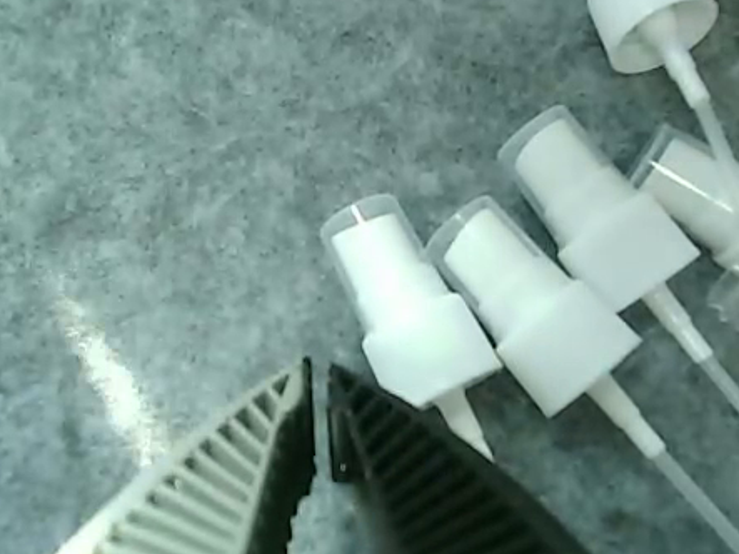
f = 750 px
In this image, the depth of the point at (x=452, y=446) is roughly 10.5cm.
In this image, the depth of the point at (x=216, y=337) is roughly 14.5cm.
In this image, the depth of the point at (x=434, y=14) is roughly 16.0cm.
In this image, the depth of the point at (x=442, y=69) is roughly 15.7cm.
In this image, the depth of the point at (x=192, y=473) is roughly 10.3cm.
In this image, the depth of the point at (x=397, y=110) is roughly 15.5cm.
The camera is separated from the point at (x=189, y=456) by 10.6cm.
